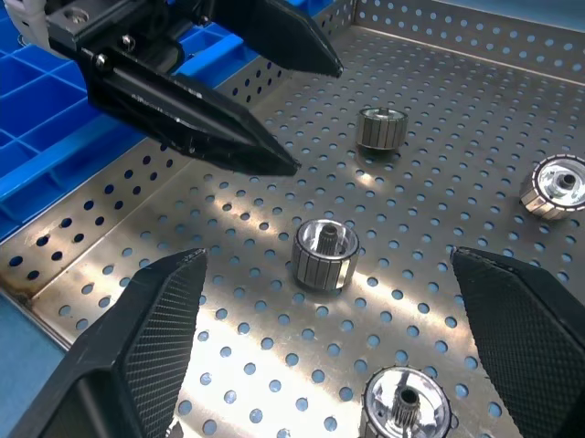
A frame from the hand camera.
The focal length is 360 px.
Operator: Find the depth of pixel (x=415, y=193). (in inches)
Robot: 10.9 in
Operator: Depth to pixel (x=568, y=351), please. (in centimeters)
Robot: 6.0 cm
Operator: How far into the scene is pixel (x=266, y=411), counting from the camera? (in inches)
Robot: 7.2 in
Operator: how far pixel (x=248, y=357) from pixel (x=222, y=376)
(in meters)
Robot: 0.016 m
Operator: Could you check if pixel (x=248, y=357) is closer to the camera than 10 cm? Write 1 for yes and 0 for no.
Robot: 0
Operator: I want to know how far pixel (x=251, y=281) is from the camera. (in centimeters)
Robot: 22.9 cm
